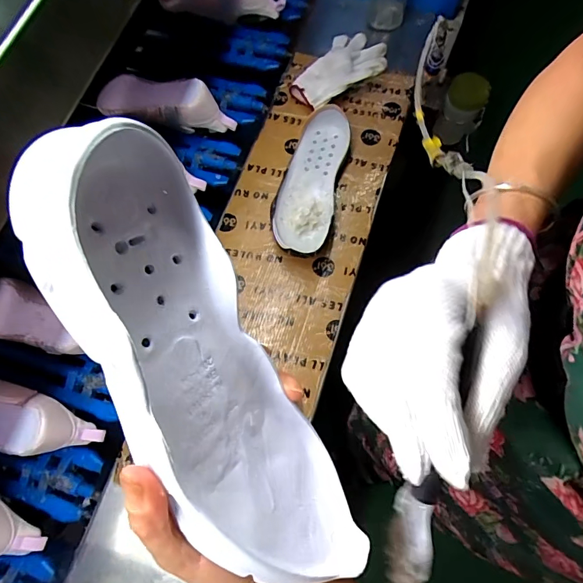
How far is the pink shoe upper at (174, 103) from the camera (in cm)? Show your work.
Edge pixels: (98, 110), (234, 120)
Actual size ≈ 23.1 cm
Size in the image = √((234 - 98)² + (120 - 110)²) = 136 px
Focal length ≈ 420 px
Distance from the camera = focal length × actual size / size in the image = 420 × 23.1 / 136 = 71.3 cm
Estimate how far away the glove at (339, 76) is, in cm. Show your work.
Edge pixels: (291, 95), (383, 42)
Actual size ≈ 17.7 cm
Size in the image = √((383 - 291)² + (95 - 42)²) = 106 px
Distance from the camera = focal length × actual size / size in the image = 420 × 17.7 / 106 = 70.1 cm
